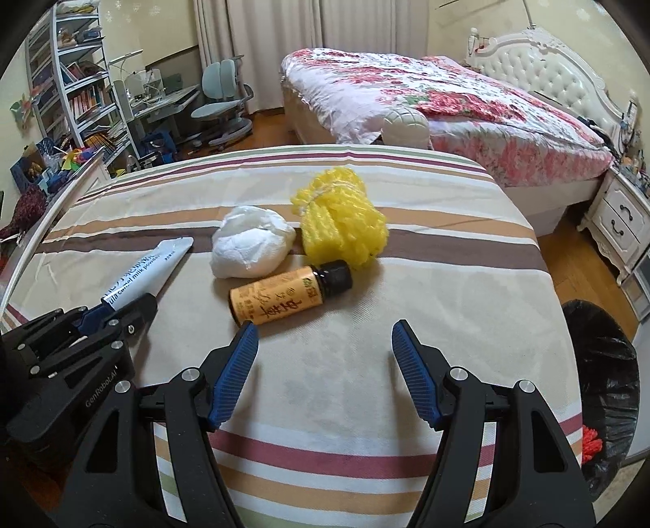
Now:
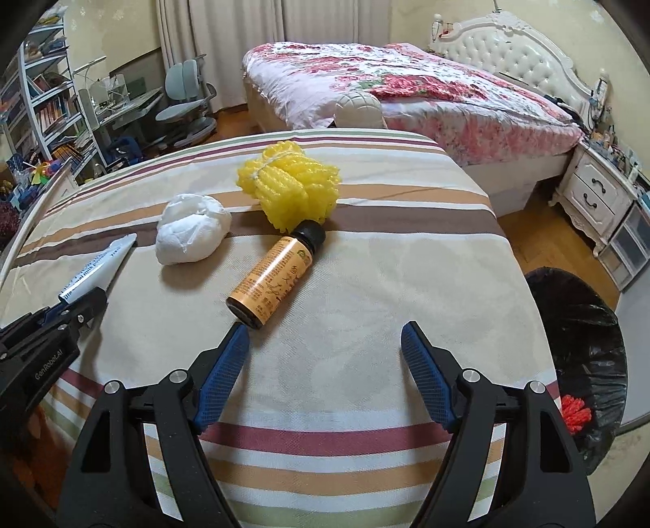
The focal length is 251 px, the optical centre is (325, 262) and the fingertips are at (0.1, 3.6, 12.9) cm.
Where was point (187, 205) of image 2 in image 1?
[249, 218]
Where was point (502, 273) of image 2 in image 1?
[545, 310]
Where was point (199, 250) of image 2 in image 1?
[263, 268]
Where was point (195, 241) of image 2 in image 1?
[260, 259]
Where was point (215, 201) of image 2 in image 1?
[278, 216]
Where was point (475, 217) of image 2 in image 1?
[523, 251]
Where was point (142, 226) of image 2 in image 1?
[189, 230]
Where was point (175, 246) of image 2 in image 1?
[237, 262]
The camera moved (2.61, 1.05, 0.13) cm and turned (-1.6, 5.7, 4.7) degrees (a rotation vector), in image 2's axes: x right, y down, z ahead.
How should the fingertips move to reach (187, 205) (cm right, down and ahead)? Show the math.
Match in image 1: (249, 218)
Lens distortion: too large to triangulate
Depth ~ 14.6 cm
Right of the camera ~ -9.2 cm
Down from the camera ~ -3.8 cm
Offset = (right, down, depth) - fingertips = (-9.2, -3.8, 14.6) - (0.1, 3.6, 12.9) = (-9.3, -7.4, 1.7) cm
Between the fingers? no
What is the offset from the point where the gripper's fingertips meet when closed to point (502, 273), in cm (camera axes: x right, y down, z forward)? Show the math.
Match in image 1: (545, 310)
Lens distortion: too large to triangulate
Depth ~ 14.6 cm
Right of the camera ~ 12.5 cm
Down from the camera ~ 0.8 cm
Offset = (right, down, depth) - fingertips = (12.5, 0.8, 14.6) - (0.1, 3.6, 12.9) = (12.4, -2.8, 1.7) cm
Between the fingers? no
